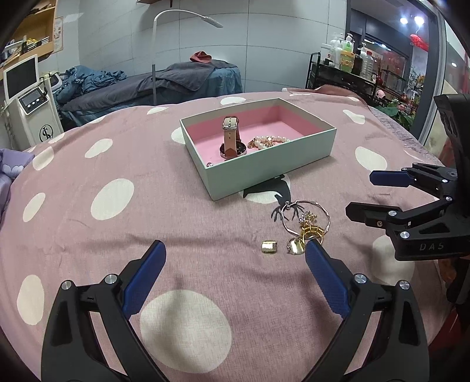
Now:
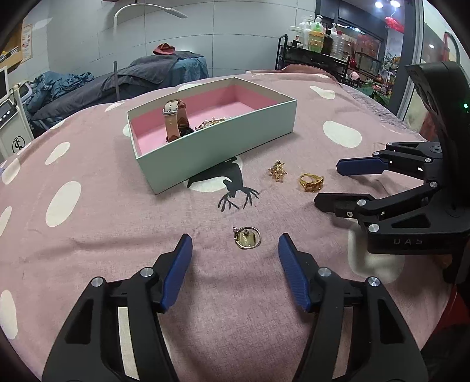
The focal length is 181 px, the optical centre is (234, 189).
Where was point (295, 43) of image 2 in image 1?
[327, 61]
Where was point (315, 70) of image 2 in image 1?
[347, 92]
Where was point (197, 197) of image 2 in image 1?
[253, 207]
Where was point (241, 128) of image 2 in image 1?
[291, 151]
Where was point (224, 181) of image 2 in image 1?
[275, 195]
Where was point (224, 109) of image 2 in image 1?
[269, 127]
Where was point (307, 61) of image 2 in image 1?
[338, 80]
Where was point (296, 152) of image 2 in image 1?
[333, 175]
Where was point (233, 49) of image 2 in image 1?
[266, 62]
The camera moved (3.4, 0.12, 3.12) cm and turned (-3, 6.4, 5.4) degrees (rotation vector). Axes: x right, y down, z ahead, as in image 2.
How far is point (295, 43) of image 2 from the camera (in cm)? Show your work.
Same point in image 1: (327, 61)
Lens distortion: too large to triangulate
Estimated depth ≈ 65.1 cm
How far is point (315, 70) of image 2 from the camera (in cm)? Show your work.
Same point in image 1: (347, 92)
Lens distortion: too large to triangulate
Estimated depth ≈ 46.1 cm
